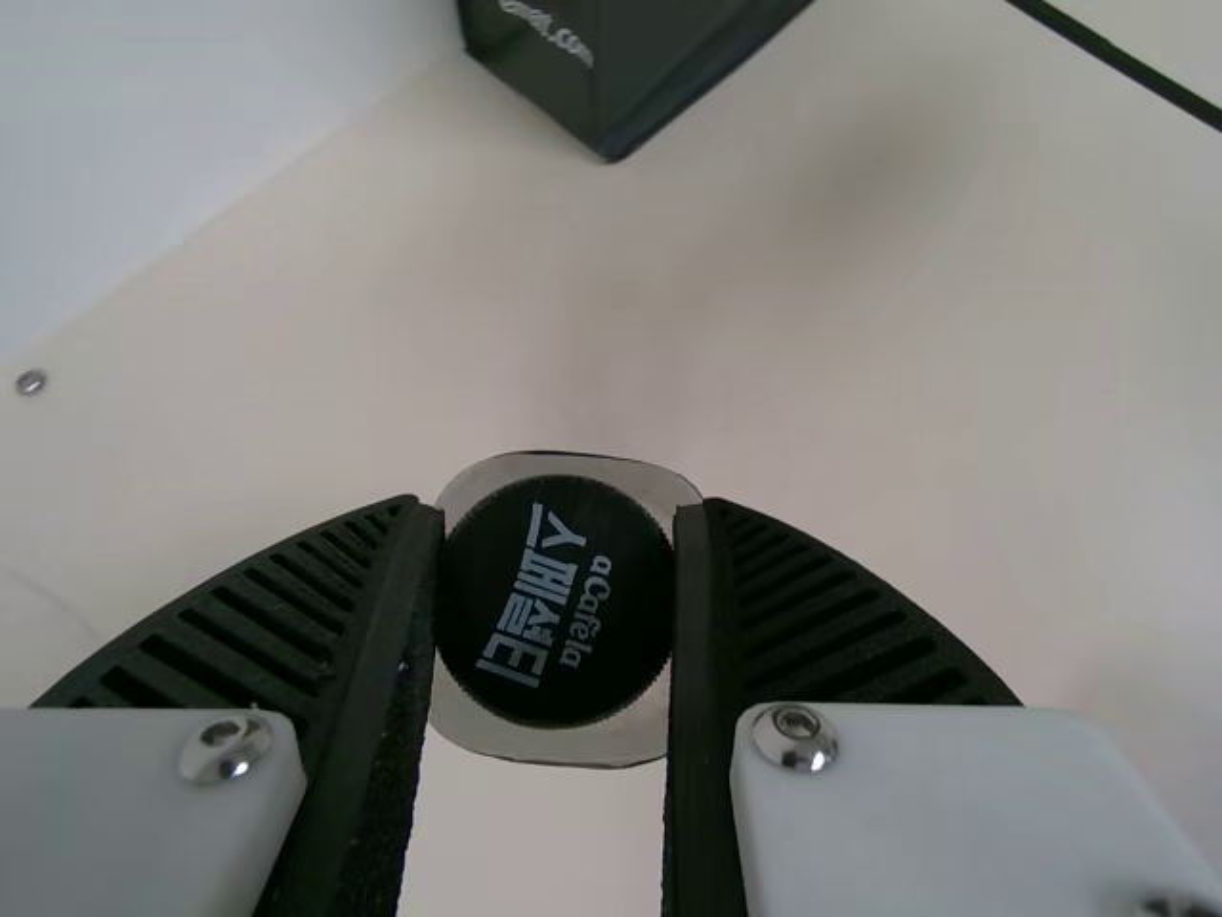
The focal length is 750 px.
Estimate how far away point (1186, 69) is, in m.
0.463
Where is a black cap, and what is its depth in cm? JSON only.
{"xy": [558, 568], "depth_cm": 11.3}
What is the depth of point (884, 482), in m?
0.373
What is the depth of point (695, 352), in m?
0.396
